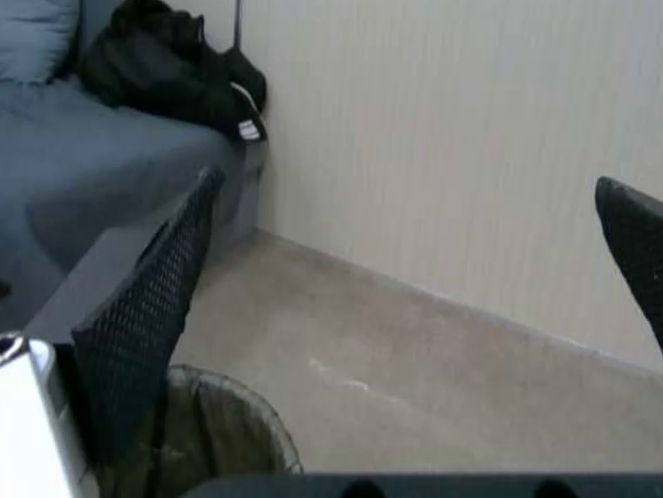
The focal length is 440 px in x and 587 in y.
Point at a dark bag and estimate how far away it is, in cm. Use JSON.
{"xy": [151, 62], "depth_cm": 108.4}
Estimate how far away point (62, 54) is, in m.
1.209
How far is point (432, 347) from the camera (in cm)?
104.2
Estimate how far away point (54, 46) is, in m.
1.184
